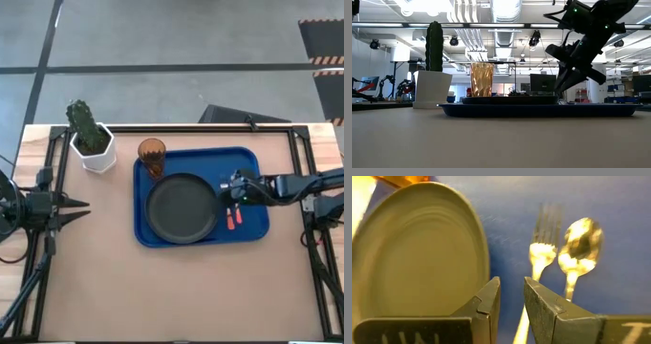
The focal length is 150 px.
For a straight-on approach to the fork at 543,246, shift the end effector 3.7cm to the right and 1.0cm up.
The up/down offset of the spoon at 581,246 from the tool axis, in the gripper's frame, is 1.5cm up.
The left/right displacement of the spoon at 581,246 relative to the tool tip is 7.1cm to the right.
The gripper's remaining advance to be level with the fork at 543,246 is 6.9cm.
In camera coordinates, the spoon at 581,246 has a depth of 15.4cm.
